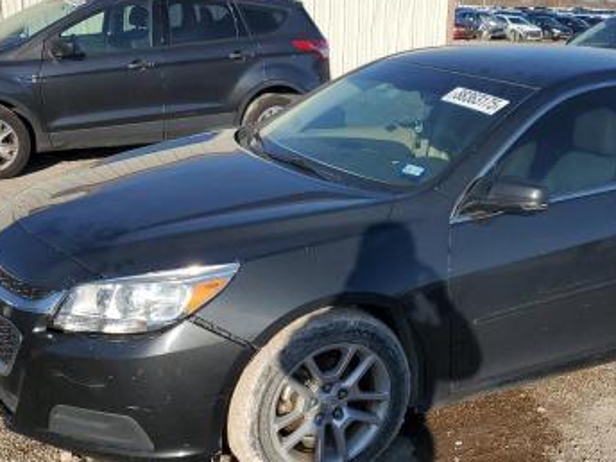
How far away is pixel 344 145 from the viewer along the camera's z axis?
12.9 ft

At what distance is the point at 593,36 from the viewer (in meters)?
11.7

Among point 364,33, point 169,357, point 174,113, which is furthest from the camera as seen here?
point 364,33

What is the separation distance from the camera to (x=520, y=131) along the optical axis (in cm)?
351

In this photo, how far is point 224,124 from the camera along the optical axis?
9027 mm

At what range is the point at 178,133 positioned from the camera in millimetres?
8854

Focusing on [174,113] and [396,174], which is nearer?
[396,174]

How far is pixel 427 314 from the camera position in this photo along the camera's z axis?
10.7 ft

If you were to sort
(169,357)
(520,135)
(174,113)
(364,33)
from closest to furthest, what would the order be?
(169,357)
(520,135)
(174,113)
(364,33)

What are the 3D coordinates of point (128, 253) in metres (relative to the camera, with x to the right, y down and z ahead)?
(-0.61, 0.08, 3.07)

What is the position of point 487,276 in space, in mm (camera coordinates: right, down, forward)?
(697, 176, 3340)

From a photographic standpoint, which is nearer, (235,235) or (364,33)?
(235,235)

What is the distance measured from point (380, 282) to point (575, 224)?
92 cm

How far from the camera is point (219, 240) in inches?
122

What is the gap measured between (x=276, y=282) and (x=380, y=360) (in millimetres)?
521

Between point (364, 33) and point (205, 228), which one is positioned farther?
point (364, 33)

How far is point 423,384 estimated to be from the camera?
338 cm

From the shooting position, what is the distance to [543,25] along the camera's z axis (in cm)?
3611

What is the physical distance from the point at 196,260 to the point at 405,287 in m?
0.77

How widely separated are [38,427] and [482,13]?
36648 mm

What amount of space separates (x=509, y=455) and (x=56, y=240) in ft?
6.45

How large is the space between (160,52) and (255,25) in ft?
3.49

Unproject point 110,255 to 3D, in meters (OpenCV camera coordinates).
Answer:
(-0.67, 0.09, 3.07)
